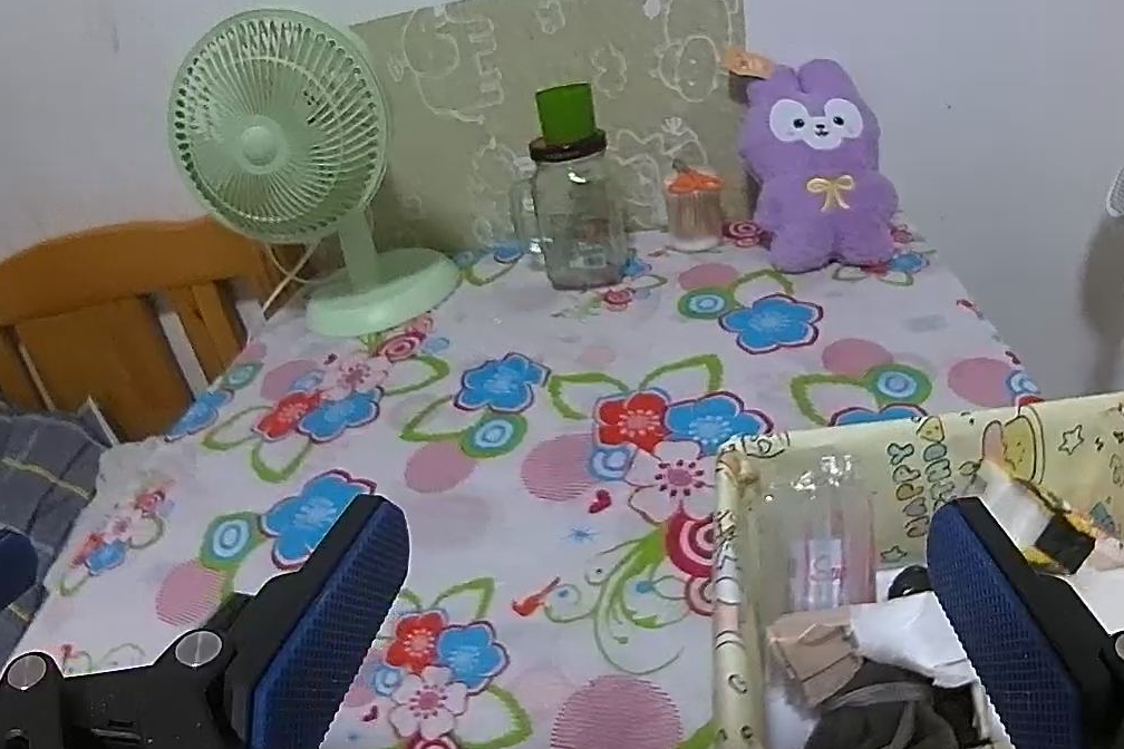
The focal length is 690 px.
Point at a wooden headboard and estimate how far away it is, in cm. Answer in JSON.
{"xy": [104, 310], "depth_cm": 77.2}
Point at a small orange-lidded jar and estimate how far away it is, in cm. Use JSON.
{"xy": [695, 210], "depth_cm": 67.5}
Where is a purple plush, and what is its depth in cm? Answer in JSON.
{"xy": [822, 165], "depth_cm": 61.0}
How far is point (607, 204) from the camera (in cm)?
62.3
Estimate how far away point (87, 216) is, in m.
0.736
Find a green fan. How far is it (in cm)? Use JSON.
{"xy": [281, 153], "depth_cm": 49.0}
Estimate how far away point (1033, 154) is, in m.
0.721
